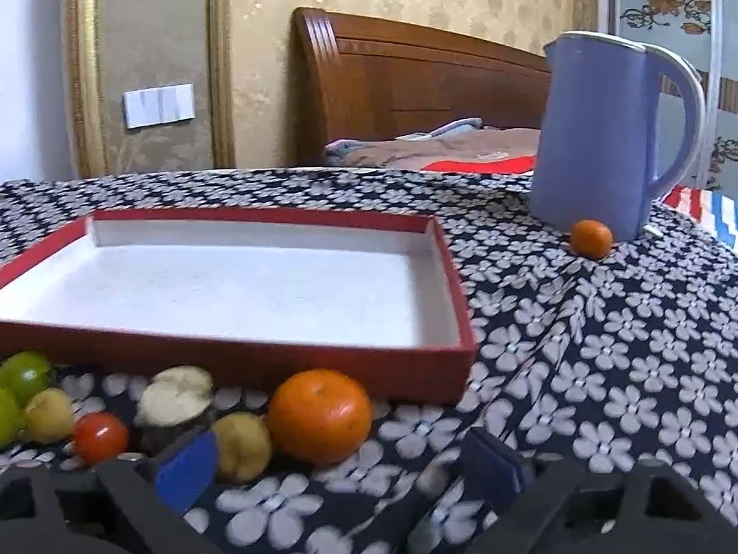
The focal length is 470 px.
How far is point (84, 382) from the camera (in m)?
0.225
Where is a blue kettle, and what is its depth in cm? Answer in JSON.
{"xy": [605, 136], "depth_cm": 41.9}
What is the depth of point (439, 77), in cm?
147.7
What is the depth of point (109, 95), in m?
0.887
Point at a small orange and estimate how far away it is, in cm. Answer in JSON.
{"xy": [591, 237], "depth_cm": 39.5}
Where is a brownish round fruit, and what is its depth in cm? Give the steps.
Location: (242, 446)
Endpoints: (239, 412), (247, 482)
Size in pixels = sqrt((247 - 239)^2 + (482 - 412)^2) = 70 px
Physical size: about 2.9 cm
Depth = focal length * physical size / size in pixels = 470 * 2.9 / 70 = 19.5 cm
